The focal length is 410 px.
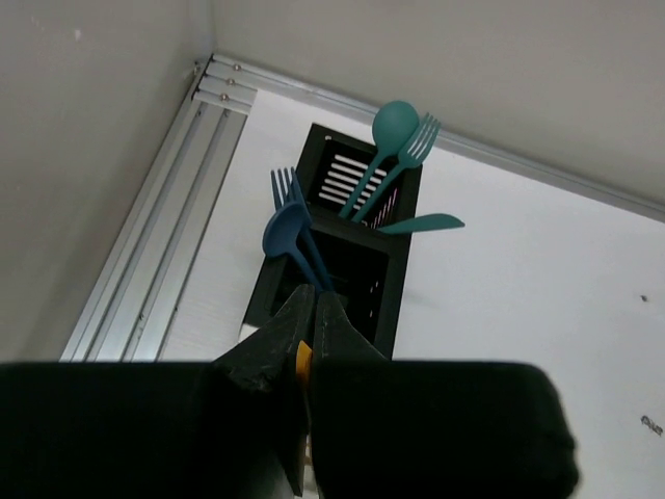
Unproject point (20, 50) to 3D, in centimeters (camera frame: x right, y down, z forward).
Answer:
(-18.2, -11.8, 23.5)

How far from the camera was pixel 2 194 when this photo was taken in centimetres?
25.2

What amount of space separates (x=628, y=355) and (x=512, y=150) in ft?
1.055

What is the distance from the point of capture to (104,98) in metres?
0.341

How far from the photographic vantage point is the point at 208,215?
0.447 meters

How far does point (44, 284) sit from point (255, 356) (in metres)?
0.324

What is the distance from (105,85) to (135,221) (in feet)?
0.475

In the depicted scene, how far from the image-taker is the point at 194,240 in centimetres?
43.1

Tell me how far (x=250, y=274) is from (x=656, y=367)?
51.0 centimetres

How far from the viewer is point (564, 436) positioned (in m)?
0.031

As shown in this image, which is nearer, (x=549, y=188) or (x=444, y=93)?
(x=444, y=93)

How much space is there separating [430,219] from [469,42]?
12.12 inches

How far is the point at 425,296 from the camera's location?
46.4 centimetres

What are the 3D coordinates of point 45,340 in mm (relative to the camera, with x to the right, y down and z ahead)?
(-249, 76, 350)

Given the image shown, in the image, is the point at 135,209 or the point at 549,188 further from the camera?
the point at 549,188

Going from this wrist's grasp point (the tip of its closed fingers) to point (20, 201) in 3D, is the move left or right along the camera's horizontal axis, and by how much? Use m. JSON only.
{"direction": "left", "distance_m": 0.203}

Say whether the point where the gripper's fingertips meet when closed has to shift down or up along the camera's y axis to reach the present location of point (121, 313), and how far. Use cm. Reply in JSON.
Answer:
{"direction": "down", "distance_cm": 4.1}

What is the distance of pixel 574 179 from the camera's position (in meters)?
0.621

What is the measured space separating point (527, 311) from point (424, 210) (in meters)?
0.174

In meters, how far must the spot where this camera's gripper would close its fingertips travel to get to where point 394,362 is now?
0.116

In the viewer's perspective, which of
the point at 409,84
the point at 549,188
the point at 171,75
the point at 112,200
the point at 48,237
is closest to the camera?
the point at 48,237

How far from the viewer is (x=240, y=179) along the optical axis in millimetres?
468

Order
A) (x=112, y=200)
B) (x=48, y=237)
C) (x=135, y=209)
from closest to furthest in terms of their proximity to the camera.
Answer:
(x=48, y=237)
(x=112, y=200)
(x=135, y=209)

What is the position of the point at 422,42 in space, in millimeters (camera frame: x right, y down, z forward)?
(110, -259, 497)

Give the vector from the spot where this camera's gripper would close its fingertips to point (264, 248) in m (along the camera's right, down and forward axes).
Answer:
(-0.038, -0.019, 0.115)

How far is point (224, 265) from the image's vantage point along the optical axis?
1.379ft

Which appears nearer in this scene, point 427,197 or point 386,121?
point 386,121
